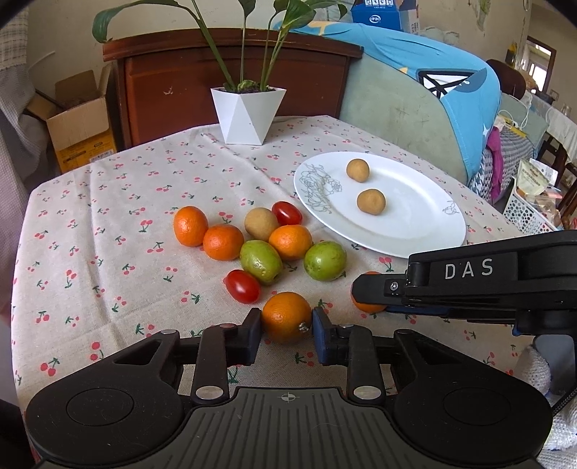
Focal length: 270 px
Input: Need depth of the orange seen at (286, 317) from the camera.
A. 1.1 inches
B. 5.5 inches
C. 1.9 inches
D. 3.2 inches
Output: B. 5.5 inches
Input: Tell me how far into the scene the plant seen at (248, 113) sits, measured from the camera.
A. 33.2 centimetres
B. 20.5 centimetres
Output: A. 33.2 centimetres
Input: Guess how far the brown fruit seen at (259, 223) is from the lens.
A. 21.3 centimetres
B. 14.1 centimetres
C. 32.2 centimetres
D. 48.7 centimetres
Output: A. 21.3 centimetres
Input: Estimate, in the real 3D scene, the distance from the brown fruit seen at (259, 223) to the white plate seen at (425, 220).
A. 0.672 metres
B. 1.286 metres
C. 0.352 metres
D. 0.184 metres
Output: D. 0.184 metres
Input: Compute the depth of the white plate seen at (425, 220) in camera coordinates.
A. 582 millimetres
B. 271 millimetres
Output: B. 271 millimetres
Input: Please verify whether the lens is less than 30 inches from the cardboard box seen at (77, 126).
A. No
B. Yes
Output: B. Yes
